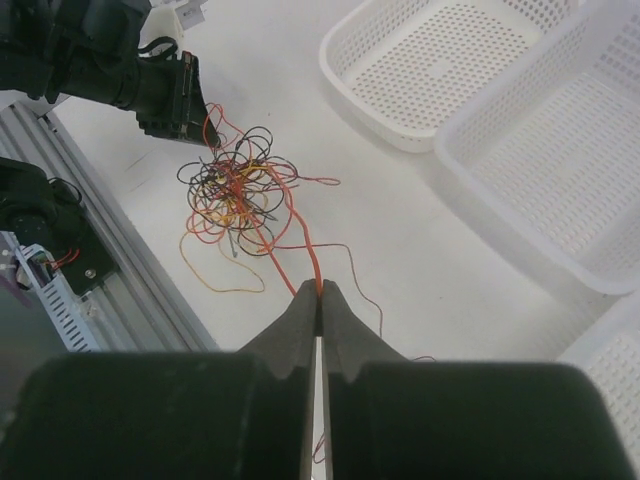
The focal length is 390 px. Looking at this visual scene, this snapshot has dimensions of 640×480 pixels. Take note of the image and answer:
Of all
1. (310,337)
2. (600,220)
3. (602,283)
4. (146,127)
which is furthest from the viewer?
(600,220)

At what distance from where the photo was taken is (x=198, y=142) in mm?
496

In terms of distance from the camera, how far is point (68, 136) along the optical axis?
0.664 meters

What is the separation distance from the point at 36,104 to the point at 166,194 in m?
0.349

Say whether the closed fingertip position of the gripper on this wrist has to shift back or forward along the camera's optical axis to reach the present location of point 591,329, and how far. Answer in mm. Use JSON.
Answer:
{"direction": "forward", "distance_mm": 226}

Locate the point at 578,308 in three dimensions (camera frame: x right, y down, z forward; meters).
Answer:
(0.317, 0.078, 0.476)

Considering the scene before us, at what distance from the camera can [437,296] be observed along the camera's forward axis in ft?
1.646

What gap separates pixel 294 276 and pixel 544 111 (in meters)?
0.437

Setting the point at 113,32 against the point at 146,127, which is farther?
the point at 146,127

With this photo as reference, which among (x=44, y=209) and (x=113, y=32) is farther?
(x=44, y=209)

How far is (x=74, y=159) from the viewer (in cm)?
64.7

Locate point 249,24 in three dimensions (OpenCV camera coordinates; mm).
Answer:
(-129, -398, 697)

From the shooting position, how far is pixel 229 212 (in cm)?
54.6

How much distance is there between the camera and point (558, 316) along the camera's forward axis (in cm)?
47.7

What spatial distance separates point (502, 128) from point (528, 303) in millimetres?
246

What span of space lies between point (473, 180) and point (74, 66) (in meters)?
0.417

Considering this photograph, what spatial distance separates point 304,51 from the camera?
26.02 inches

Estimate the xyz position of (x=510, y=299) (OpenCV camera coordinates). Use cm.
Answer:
(23.9, 6.9, 49.0)

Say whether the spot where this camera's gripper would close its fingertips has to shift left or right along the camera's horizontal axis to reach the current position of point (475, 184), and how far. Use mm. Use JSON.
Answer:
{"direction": "right", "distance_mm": 176}

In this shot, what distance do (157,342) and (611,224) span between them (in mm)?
620

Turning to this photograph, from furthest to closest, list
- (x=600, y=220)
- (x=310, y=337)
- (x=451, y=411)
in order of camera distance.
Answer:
(x=600, y=220)
(x=310, y=337)
(x=451, y=411)

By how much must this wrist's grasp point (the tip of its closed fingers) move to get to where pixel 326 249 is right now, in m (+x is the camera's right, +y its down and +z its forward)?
(0.009, -0.012, 0.390)

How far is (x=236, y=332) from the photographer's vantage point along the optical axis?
0.517 meters

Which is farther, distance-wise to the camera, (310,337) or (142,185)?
(142,185)

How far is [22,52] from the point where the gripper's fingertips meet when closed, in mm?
346

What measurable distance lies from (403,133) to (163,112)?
0.289 metres

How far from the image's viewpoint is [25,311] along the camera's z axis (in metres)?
0.563
